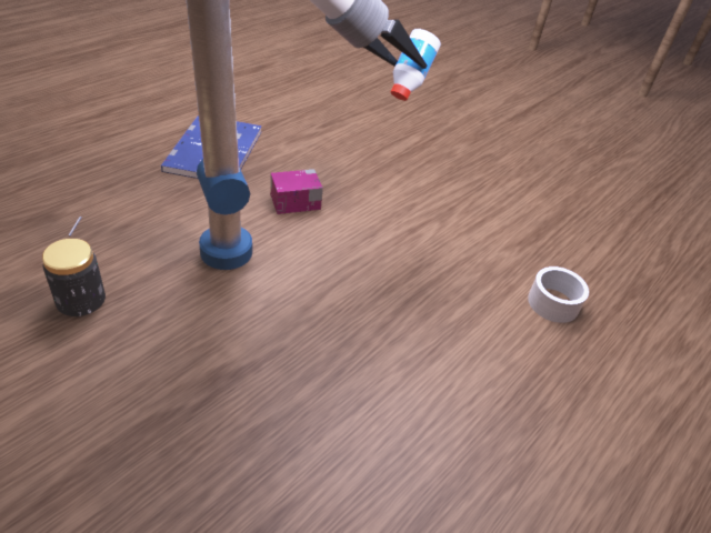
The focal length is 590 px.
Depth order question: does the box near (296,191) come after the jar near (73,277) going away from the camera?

yes

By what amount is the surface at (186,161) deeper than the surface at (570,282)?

around 16.7 cm

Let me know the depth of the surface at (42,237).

around 105.0 cm

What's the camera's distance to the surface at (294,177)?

around 117.2 cm

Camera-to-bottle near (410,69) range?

around 93.1 cm

